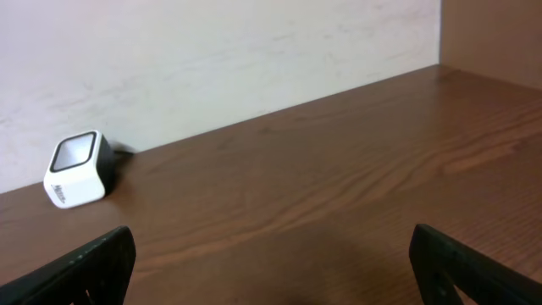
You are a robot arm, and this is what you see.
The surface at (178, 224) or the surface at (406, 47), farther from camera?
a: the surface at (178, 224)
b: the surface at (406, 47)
b
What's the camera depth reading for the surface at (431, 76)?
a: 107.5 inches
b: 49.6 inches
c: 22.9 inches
c
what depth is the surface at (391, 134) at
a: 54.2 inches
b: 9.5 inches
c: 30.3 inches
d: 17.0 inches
d
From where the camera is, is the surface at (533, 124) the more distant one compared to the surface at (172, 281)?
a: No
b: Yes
b
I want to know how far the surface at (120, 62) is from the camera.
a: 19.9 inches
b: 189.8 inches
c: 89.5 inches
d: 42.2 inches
a
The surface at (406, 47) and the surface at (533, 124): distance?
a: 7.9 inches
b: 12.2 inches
b
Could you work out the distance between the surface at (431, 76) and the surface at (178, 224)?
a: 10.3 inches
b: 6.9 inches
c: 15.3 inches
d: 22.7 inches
d
